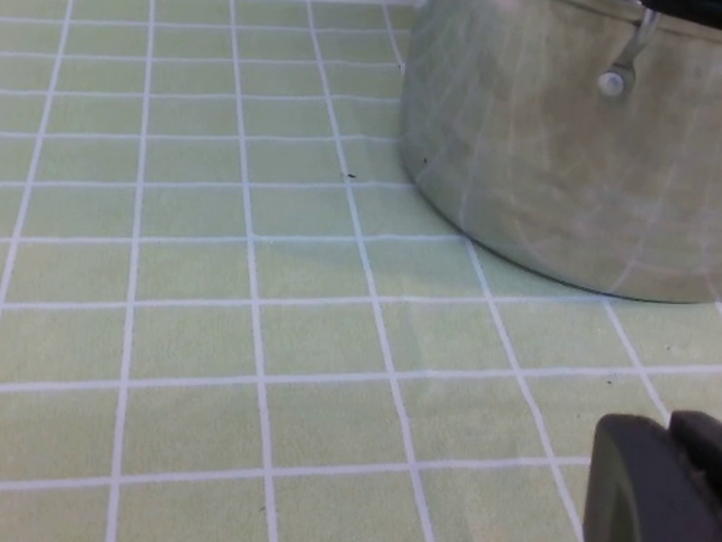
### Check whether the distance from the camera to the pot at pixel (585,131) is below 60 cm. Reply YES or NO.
YES

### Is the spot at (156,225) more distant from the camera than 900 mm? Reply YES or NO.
NO

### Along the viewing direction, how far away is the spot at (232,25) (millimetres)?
Close to 549 mm.

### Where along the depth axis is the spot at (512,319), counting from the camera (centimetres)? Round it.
37 cm.

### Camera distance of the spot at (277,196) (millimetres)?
Estimated at 415 mm.

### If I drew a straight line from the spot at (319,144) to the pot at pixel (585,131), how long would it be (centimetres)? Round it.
I'd say 16 cm.

